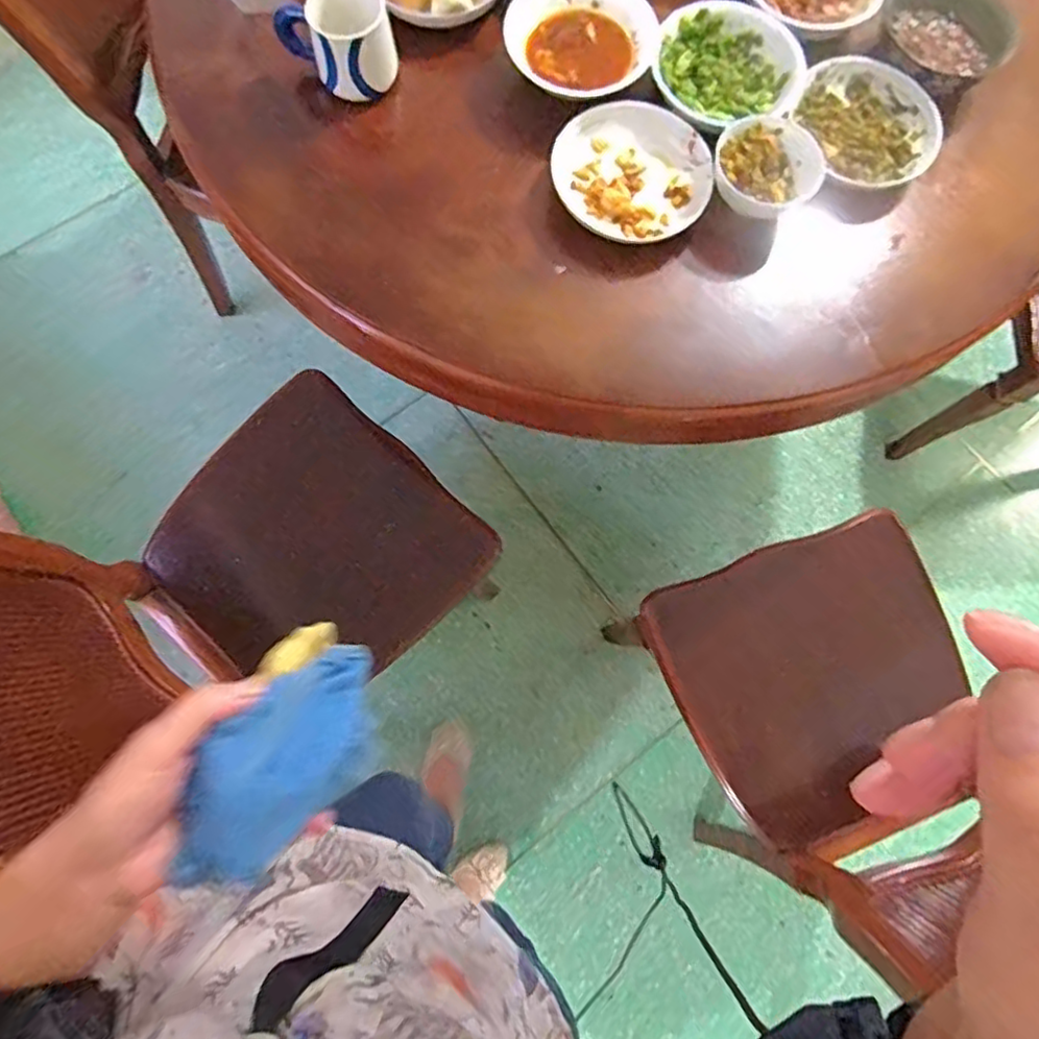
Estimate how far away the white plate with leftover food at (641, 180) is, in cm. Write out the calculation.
Opposite edges: (549, 170), (713, 170)
Real span ≈ 19.0 cm
Span in the image = 713 - 549 = 164 px
Focal length ≈ 660 px
Depth = focal length × real span / span in the image = 660 × 19.0 / 164 = 76.5 cm
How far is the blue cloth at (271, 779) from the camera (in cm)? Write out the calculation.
Opposite edges: (168, 873), (370, 675)
Real span ≈ 14.7 cm
Span in the image = √((370 - 168)² + (873 - 675)²) = 283 px
Depth = focal length × real span / span in the image = 660 × 14.7 / 283 = 34.3 cm
